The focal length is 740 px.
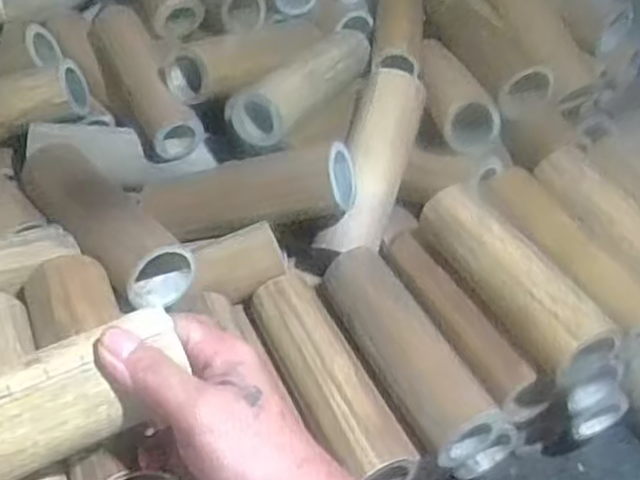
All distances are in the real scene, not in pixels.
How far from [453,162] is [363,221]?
95 mm

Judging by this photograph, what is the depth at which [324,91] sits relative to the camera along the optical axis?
25.84 inches

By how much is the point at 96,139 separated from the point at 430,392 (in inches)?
14.73

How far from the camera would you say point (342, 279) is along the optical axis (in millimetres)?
594

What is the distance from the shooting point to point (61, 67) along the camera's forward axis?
675mm

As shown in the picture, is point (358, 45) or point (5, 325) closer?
point (5, 325)

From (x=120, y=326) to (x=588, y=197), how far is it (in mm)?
420

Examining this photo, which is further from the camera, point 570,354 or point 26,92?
point 26,92

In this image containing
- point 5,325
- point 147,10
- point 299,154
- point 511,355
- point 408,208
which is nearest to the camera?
point 5,325

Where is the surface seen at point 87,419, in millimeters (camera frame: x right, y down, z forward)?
(-110, 85, 350)

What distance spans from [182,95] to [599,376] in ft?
1.386

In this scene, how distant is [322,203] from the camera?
585mm

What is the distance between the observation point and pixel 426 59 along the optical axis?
71.2 cm

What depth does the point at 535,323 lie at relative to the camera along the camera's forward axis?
513mm

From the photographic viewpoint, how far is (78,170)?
0.579 meters

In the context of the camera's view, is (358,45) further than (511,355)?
Yes

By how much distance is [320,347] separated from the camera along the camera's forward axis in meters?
0.530

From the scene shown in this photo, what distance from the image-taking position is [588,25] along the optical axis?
2.409ft

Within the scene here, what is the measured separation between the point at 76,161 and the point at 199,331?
0.272 metres

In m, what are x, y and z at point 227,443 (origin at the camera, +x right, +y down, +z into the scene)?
(-0.040, 0.090, 0.325)

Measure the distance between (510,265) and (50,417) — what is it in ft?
1.100

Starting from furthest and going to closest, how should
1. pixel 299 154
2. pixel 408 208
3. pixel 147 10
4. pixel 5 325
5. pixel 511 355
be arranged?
pixel 147 10 > pixel 408 208 > pixel 299 154 > pixel 511 355 > pixel 5 325

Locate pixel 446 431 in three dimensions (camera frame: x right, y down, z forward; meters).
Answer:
(0.084, 0.127, 0.488)
